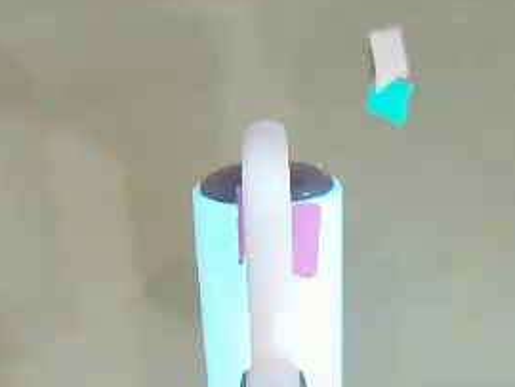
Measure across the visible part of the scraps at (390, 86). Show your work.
True size ~ 4.7 cm
Opposite edges: (390, 27), (390, 121)
Size in pixels = 121 - 27 = 94 px
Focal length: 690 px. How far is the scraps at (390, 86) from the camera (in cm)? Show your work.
Depth = focal length * true size / size in pixels = 690 * 4.7 / 94 = 34.5 cm
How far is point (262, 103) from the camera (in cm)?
30.0
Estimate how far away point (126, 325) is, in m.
0.298
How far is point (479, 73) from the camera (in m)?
0.355
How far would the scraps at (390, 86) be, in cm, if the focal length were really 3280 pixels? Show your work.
Depth = focal length * true size / size in pixels = 3280 * 4.7 / 94 = 164.0 cm
